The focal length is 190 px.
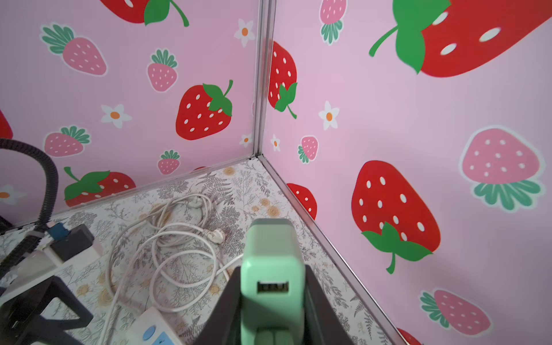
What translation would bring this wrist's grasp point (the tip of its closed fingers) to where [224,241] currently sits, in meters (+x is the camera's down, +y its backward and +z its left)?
(0.125, -0.410, 0.125)

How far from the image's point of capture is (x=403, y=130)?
0.324 m

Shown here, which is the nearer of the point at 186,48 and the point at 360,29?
the point at 360,29

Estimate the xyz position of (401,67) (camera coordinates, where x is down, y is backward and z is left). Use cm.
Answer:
(-14.9, -30.2, -20.2)

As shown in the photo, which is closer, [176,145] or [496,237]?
[496,237]

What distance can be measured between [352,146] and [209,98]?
0.430m

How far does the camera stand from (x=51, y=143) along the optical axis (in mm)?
453

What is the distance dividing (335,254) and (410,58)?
0.436m

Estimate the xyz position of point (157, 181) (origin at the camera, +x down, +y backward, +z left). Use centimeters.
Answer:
(3.8, -65.8, 39.1)

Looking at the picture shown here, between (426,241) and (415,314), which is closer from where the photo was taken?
(426,241)

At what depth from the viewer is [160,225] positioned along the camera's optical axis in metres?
0.507

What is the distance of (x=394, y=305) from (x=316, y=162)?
346 mm

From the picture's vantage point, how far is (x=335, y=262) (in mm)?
504

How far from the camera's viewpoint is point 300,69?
1.607 ft

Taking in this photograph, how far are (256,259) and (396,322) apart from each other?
53.0 cm

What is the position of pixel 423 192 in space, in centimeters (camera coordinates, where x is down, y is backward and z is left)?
(3.5, -31.8, -25.0)

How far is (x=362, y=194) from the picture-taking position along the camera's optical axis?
0.425 metres

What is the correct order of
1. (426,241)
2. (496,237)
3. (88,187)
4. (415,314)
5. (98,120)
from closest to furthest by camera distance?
(496,237) < (426,241) < (415,314) < (98,120) < (88,187)

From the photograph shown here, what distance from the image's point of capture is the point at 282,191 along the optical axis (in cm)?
65.2

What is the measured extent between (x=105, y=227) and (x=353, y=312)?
0.627 m

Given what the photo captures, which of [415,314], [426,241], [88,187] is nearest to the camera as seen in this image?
[426,241]

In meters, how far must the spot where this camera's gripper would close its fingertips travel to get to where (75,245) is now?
0.315

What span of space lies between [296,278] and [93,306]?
522 mm

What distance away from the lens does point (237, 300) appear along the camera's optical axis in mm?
75

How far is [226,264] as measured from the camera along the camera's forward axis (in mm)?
451

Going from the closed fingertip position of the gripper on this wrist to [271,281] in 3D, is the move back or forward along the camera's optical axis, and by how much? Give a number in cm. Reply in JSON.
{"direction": "back", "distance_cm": 2.1}

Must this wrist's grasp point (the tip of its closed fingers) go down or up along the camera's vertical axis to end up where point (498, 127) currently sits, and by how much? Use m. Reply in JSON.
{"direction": "up", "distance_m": 0.098}
